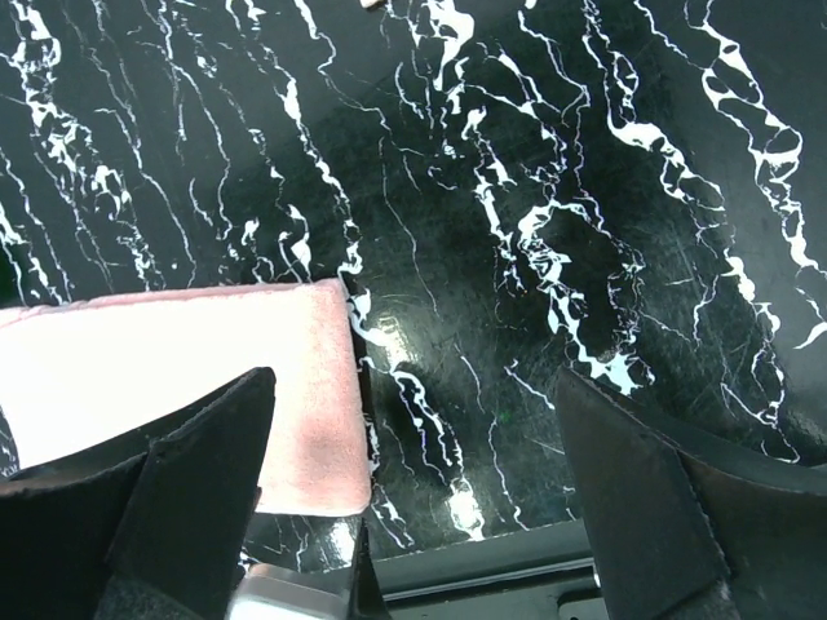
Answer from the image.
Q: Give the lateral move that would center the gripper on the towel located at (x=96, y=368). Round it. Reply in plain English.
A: Should be 0.28 m left.
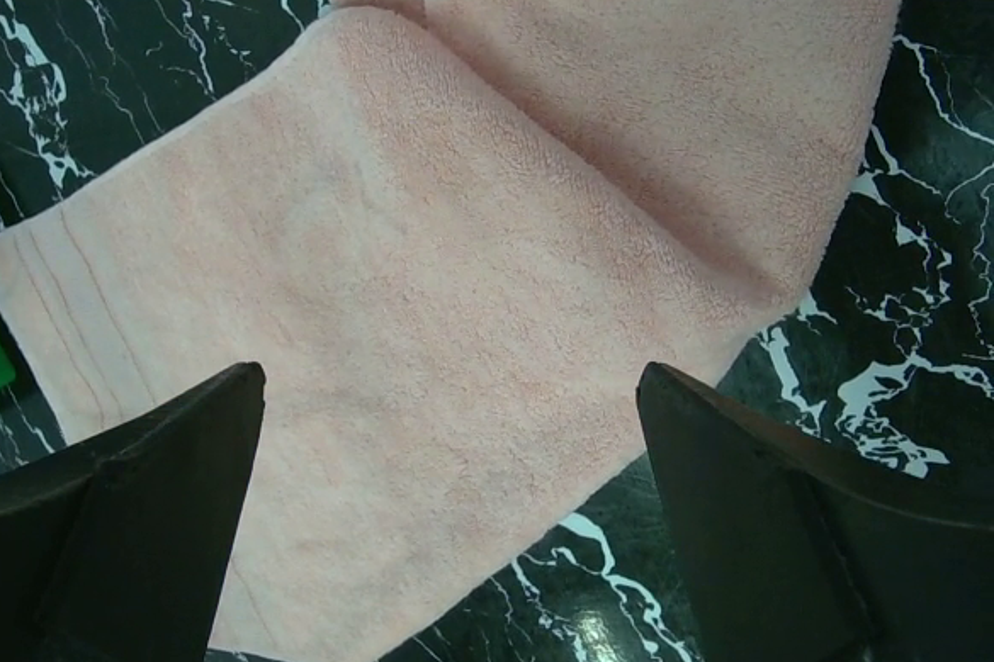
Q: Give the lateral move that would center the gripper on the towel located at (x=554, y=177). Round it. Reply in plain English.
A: Should be 0.04 m right.
